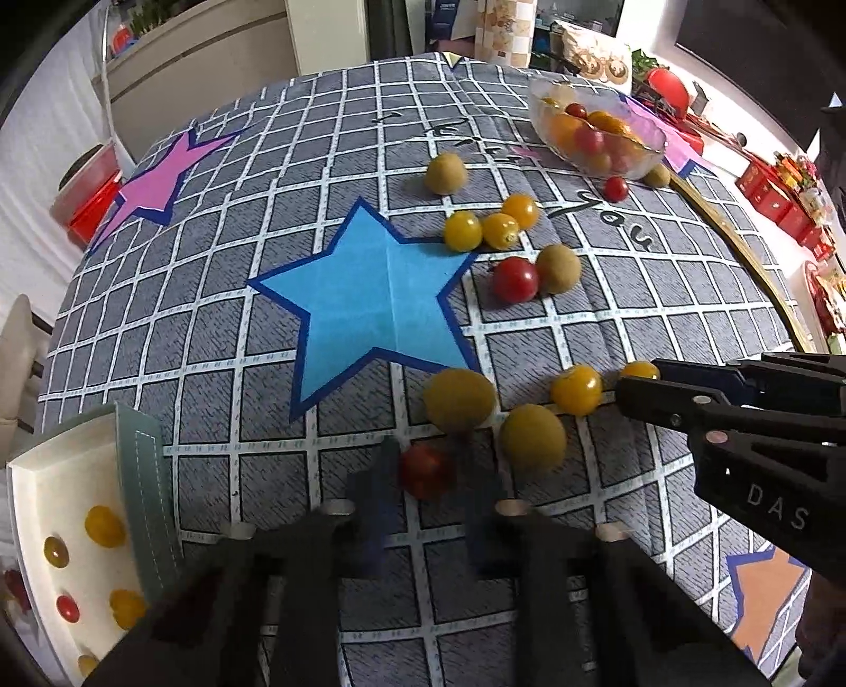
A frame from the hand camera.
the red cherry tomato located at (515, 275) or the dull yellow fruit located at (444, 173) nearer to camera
red cherry tomato
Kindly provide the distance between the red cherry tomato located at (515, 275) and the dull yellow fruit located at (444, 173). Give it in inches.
3
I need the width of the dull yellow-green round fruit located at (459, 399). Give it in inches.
1
